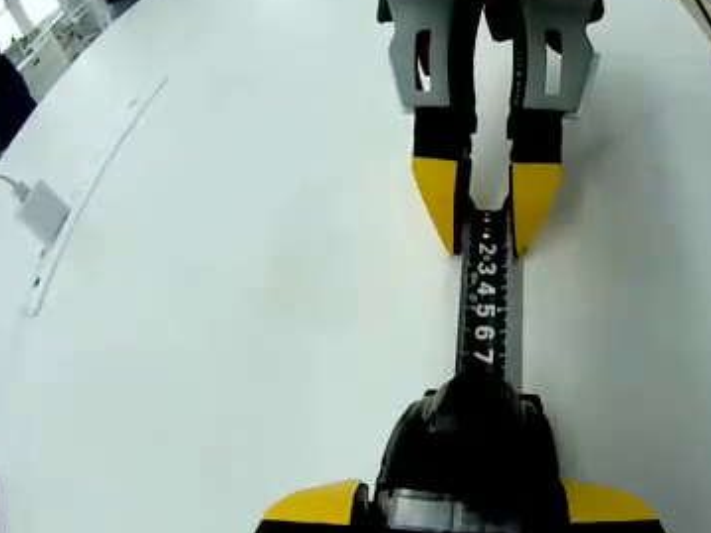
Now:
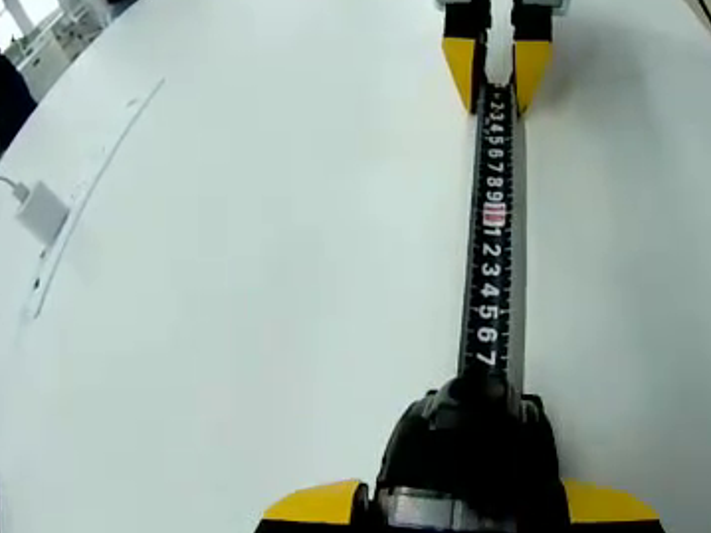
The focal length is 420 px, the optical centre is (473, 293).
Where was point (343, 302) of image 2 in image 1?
[343, 304]
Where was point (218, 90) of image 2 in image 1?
[219, 93]
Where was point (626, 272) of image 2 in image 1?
[624, 275]
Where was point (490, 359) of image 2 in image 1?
[489, 361]
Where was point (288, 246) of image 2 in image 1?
[288, 249]
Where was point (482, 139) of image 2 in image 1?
moved
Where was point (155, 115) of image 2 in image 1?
[156, 118]
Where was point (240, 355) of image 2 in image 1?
[241, 357]
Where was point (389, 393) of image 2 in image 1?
[389, 394]
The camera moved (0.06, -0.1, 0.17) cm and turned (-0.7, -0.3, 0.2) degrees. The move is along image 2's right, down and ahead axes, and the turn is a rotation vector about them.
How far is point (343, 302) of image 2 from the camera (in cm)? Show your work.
Match in image 1: (343, 304)
Lens distortion: small
Corrected for the turn = (343, 304) rotated by (0.7, 0.3, -0.2) degrees = (345, 299)
Disparity in y = 299 - 302 = -3 px, too small to triangulate
Depth by eye ≈ 19.9 cm
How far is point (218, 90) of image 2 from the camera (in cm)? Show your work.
Match in image 1: (219, 93)
Lens distortion: too large to triangulate
Depth by eye ≈ 30.6 cm
